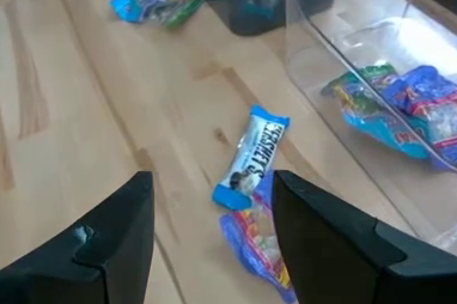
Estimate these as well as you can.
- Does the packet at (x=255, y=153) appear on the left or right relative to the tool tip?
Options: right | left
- right
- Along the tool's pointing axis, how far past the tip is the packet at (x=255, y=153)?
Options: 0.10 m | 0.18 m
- 0.18 m
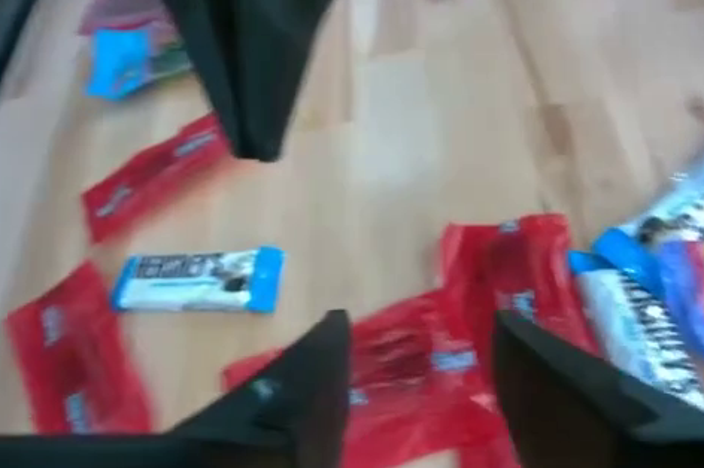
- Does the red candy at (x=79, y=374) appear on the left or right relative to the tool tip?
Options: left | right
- left
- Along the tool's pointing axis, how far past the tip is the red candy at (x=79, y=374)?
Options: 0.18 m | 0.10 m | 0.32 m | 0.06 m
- 0.10 m
